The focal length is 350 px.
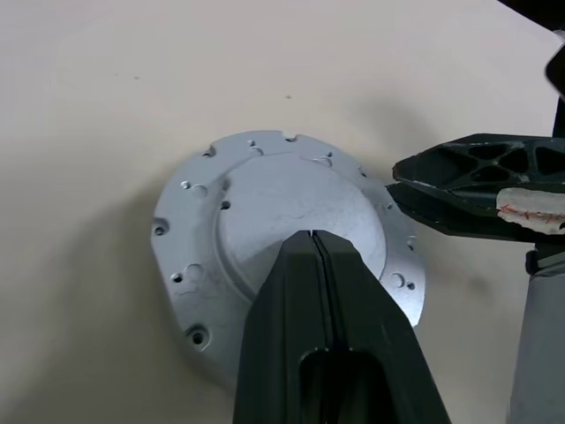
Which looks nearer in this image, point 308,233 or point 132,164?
point 308,233

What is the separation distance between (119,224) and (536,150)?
147 millimetres

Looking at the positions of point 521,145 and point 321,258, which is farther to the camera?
point 521,145

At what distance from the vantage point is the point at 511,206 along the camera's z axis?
11.6 centimetres

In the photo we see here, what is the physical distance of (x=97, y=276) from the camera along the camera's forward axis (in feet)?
0.375

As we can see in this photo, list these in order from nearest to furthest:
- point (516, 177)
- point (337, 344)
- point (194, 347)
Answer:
1. point (337, 344)
2. point (194, 347)
3. point (516, 177)

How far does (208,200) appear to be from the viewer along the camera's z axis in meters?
0.113

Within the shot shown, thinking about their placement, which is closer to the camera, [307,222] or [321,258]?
[321,258]

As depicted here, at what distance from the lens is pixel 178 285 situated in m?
0.096

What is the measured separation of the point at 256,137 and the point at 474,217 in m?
0.091

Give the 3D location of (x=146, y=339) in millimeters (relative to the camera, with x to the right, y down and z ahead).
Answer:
(-42, 38, 109)

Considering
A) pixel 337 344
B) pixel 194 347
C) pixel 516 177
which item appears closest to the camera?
pixel 337 344

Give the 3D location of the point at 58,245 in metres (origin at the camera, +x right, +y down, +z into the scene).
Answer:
(-0.074, 0.009, 0.116)

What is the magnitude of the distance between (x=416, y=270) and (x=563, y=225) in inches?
2.04

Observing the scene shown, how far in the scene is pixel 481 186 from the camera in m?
0.118

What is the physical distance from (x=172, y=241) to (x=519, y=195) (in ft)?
0.363

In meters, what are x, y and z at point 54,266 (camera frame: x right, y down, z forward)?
(-0.073, 0.016, 0.112)

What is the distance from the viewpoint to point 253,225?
0.106 m

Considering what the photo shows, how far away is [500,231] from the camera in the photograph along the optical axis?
13.4 centimetres

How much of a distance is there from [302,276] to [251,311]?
0.012 m

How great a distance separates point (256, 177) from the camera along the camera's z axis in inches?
4.61

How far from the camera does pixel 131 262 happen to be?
120mm
